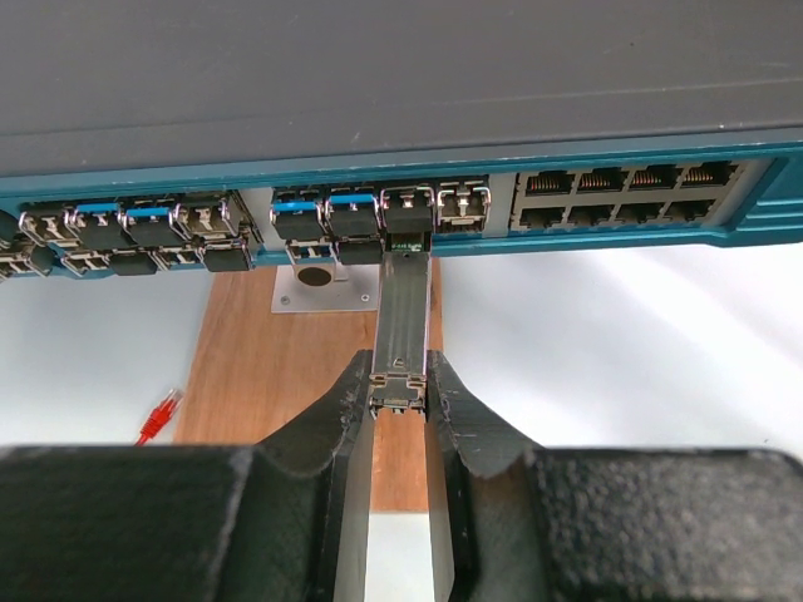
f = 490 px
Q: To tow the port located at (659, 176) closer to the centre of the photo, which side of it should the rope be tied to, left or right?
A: left
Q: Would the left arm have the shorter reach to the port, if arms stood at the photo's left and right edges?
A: no
